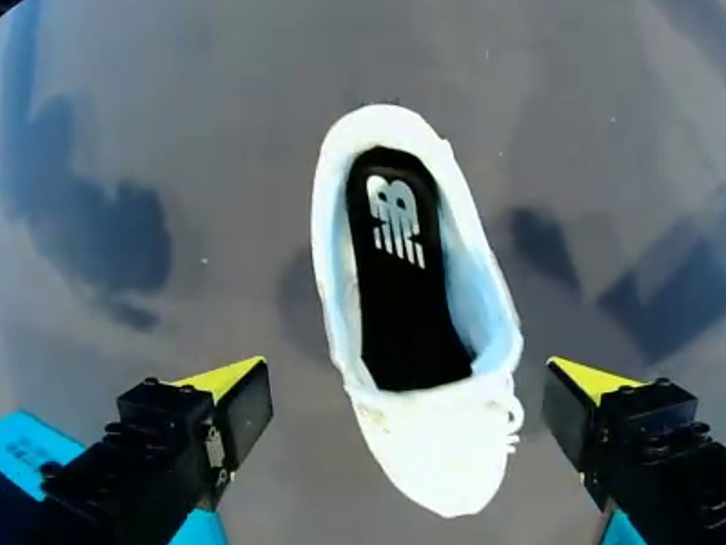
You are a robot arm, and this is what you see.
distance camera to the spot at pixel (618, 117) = 24.3 cm.
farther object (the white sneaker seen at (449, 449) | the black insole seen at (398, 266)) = The black insole.
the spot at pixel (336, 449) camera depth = 30.2 cm.
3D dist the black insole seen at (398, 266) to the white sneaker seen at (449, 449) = 11.7 cm.
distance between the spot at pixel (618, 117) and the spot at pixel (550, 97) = 6.3 cm.
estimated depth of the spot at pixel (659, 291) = 25.2 cm.
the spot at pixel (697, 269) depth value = 24.4 cm.
